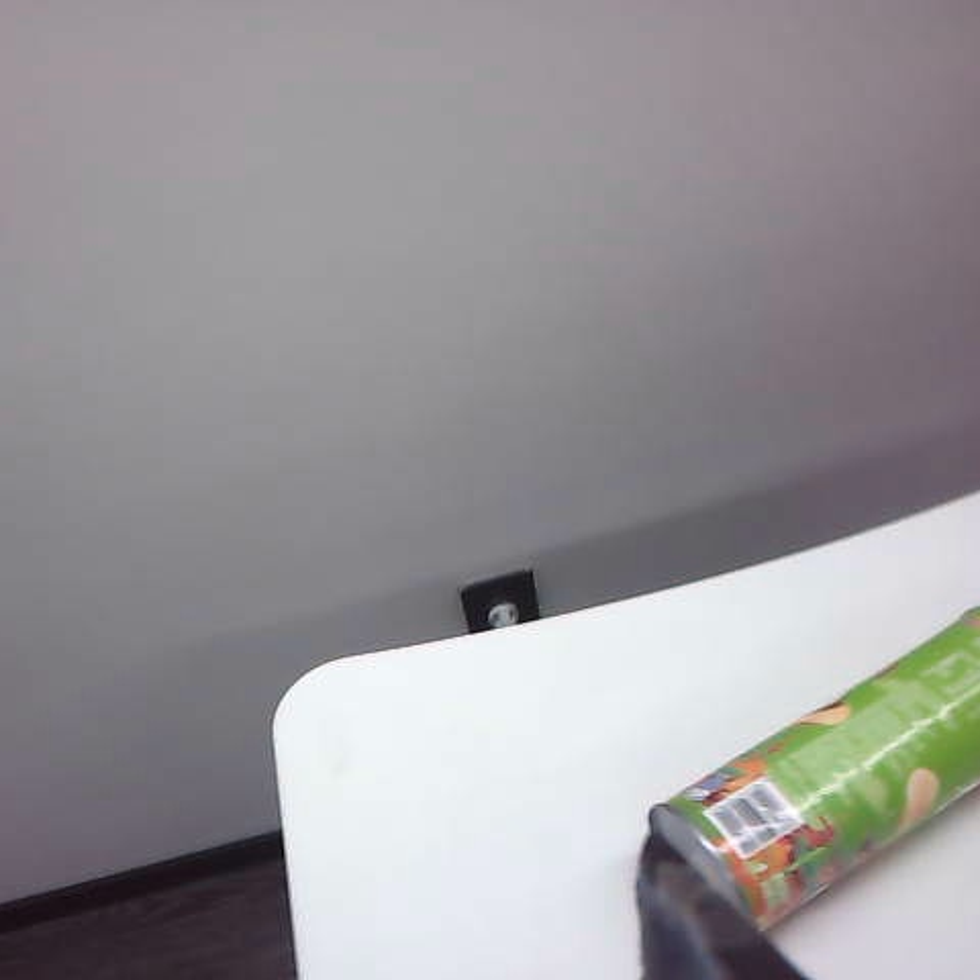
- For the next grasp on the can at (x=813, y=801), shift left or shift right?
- Right.
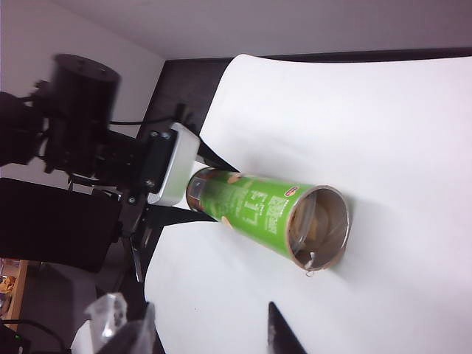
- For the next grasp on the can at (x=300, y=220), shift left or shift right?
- Right.
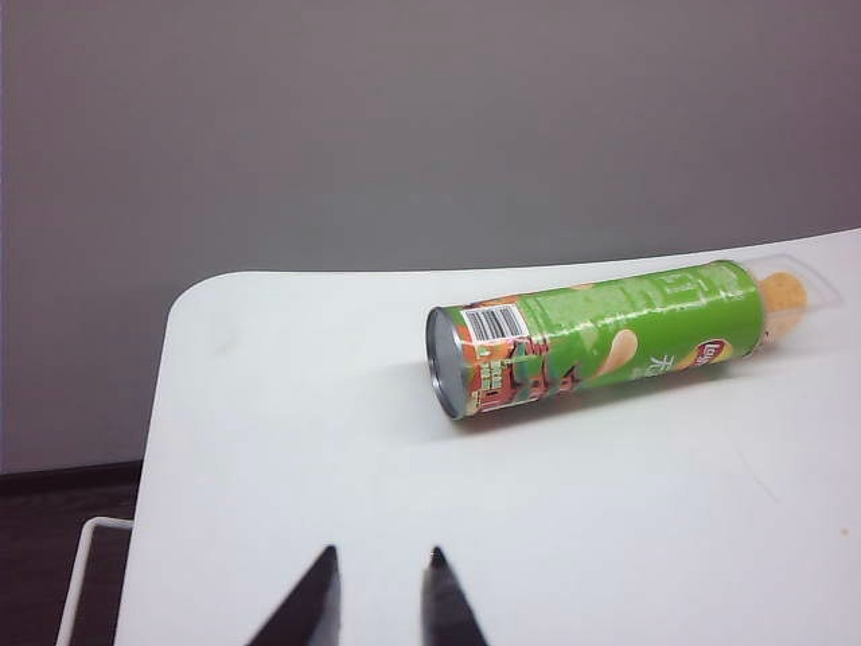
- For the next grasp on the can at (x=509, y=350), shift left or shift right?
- Right.
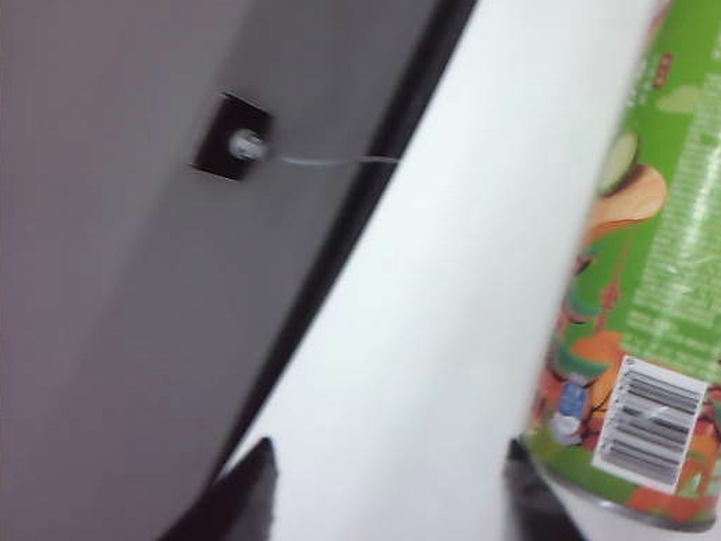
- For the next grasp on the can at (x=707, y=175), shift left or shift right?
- Right.
